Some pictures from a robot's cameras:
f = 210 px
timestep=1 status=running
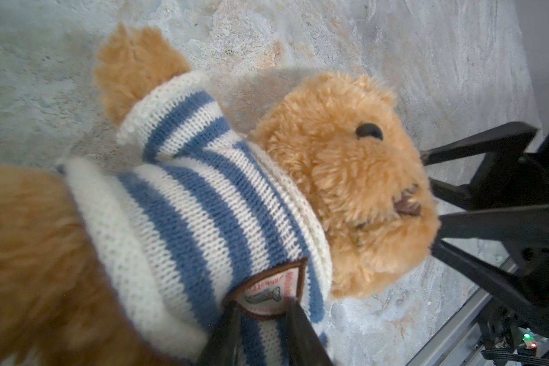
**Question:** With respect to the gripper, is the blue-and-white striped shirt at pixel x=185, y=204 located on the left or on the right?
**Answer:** Left.

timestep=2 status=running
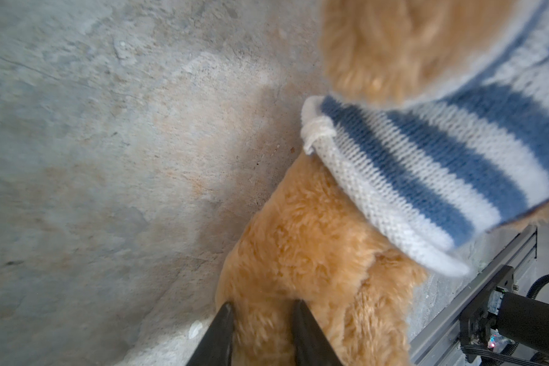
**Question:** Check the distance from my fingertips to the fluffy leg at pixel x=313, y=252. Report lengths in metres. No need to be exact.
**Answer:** Approx. 0.04 meters.

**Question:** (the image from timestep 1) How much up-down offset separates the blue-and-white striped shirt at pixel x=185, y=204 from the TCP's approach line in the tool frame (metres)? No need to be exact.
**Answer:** 0.05 meters up.

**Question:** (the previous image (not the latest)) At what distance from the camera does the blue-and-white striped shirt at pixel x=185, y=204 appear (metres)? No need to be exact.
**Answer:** Approx. 0.07 meters.

